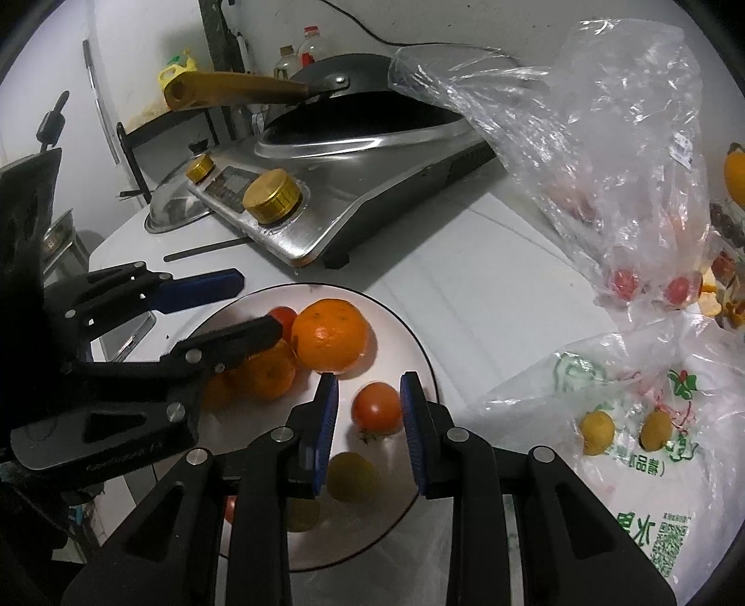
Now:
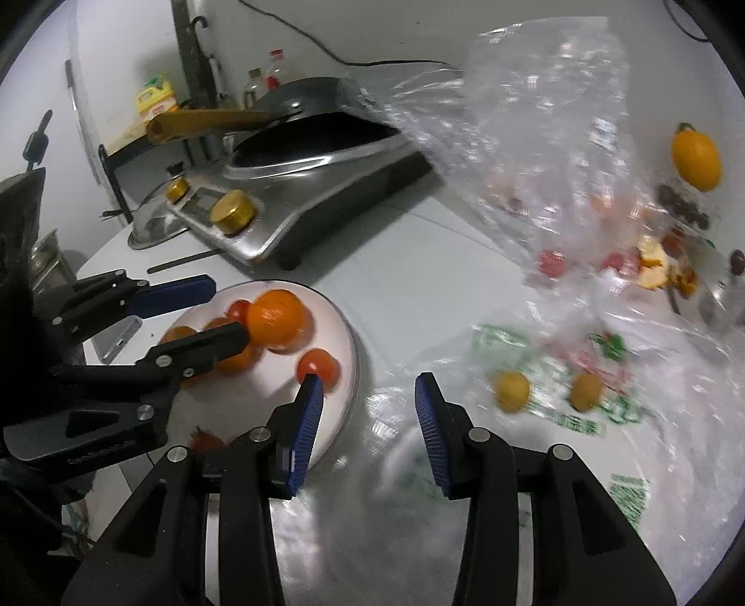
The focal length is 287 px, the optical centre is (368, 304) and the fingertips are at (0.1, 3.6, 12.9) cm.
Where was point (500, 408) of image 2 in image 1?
[582, 451]
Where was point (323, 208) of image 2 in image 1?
[380, 199]
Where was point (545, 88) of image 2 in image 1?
[634, 93]
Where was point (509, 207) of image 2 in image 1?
[583, 215]
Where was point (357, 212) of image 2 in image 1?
[410, 205]
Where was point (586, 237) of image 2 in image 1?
[663, 259]
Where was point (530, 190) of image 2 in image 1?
[610, 202]
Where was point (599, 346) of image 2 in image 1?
[672, 383]
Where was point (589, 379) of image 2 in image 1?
[660, 417]
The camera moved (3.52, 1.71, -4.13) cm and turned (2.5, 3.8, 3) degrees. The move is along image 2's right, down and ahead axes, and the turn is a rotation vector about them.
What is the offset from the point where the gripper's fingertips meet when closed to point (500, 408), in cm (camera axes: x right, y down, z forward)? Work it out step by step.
In image 1: (582, 451)
Lens distortion: too large to triangulate
Depth: about 16.0 cm
Right of the camera: about 8.4 cm
Down from the camera: about 6.6 cm
From the fingertips = (right, down, depth) - fingertips = (8.4, 6.6, 16.0) - (0.1, 3.6, 12.9) = (8.3, 3.0, 3.1) cm
Would the fingertips close on that exact spot? no
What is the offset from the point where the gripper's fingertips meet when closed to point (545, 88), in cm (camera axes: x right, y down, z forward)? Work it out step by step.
In image 1: (634, 93)
Lens distortion: too large to triangulate
Depth: about 15.1 cm
Right of the camera: about 14.7 cm
Down from the camera: about -17.9 cm
From the fingertips = (right, down, depth) - fingertips = (14.7, -17.9, 15.1) - (0.1, 3.6, 12.9) = (14.6, -21.5, 2.2) cm
Would the fingertips close on that exact spot? no
